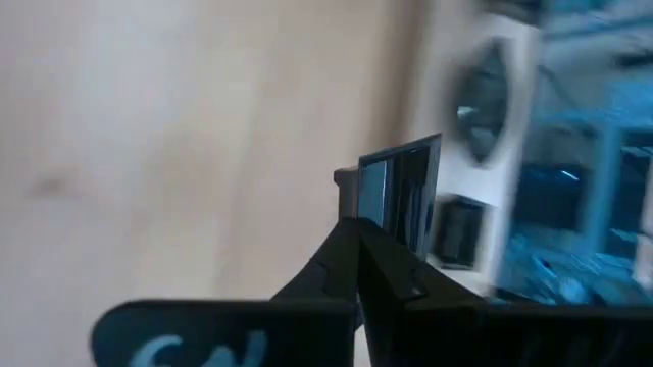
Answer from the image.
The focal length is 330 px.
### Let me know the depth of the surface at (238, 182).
212 millimetres

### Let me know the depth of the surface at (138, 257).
177 millimetres

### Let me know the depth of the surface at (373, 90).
286 millimetres

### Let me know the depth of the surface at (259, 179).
221 millimetres

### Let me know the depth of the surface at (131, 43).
167 millimetres

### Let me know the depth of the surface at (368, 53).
277 millimetres

